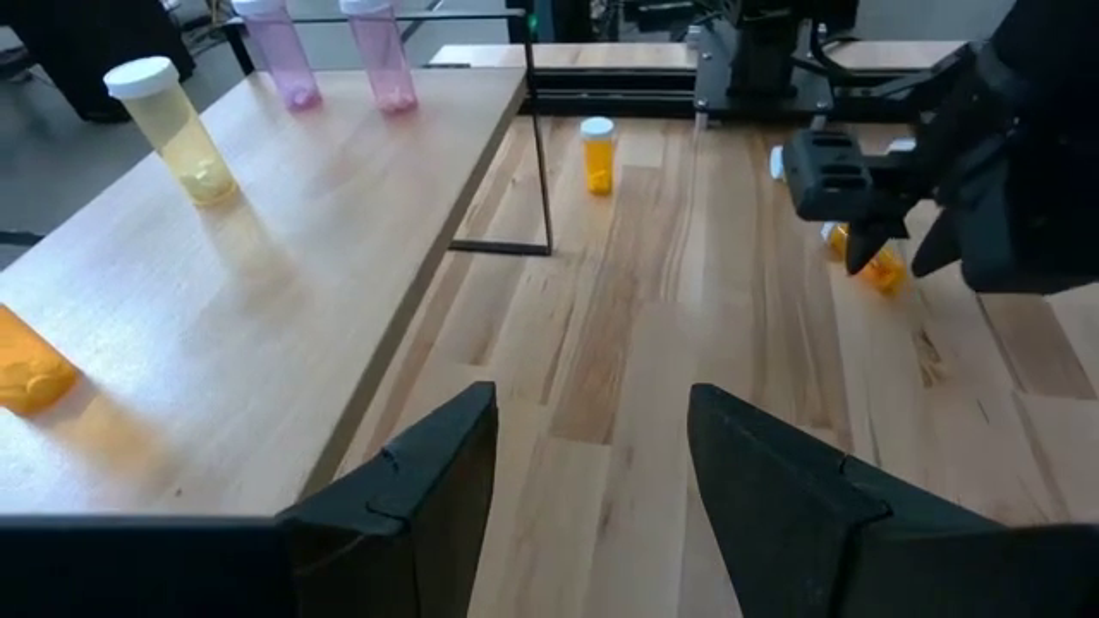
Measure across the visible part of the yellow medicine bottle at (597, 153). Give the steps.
Real span: about 6.4 cm
Endpoints: (597, 117), (597, 194)
Apparent span = 194 - 117 = 77 px
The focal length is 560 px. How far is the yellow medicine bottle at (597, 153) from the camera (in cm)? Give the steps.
Depth = focal length * real span / apparent span = 560 * 6.4 / 77 = 46.5 cm
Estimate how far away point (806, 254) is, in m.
0.41
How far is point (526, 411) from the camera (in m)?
0.34
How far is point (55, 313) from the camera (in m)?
0.22
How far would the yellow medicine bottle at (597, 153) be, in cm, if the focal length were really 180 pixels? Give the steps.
Depth = focal length * real span / apparent span = 180 * 6.4 / 77 = 15.0 cm
